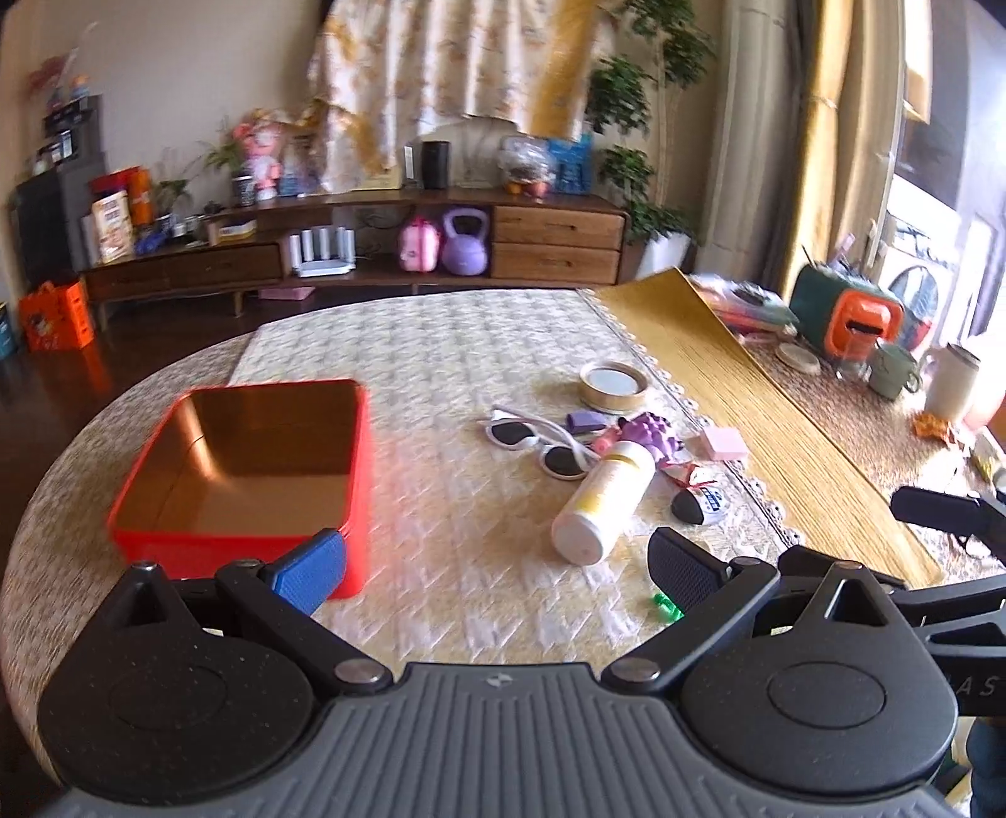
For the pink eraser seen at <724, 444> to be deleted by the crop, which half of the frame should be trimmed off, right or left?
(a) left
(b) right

b

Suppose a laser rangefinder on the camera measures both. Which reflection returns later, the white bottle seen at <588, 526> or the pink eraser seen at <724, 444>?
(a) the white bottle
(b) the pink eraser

b

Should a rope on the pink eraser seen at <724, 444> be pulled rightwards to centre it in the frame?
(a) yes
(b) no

b

